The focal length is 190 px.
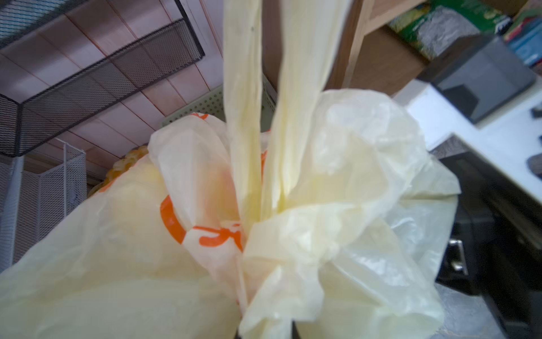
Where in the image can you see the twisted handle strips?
(243, 87)

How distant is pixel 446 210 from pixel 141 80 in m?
0.534

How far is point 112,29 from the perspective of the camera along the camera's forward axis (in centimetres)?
33.2

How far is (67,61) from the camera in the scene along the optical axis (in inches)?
13.13

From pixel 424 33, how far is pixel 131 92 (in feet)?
1.855

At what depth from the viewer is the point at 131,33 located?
34.9cm

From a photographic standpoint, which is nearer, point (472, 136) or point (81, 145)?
point (472, 136)

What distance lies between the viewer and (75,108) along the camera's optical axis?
40.1cm

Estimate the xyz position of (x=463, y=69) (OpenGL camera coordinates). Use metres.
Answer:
(0.085, 0.043, -0.081)

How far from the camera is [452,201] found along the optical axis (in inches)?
4.34

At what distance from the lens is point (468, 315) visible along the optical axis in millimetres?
320

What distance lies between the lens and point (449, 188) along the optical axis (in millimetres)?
111

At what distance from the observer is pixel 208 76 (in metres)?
0.478

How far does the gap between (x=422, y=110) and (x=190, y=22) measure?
442mm

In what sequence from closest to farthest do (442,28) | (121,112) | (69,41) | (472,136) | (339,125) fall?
1. (339,125)
2. (472,136)
3. (442,28)
4. (69,41)
5. (121,112)

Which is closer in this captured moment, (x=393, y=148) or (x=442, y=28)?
(x=393, y=148)

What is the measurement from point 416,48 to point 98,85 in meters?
0.593

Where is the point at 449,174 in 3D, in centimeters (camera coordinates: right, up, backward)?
(11.1, 0.1, -11.3)
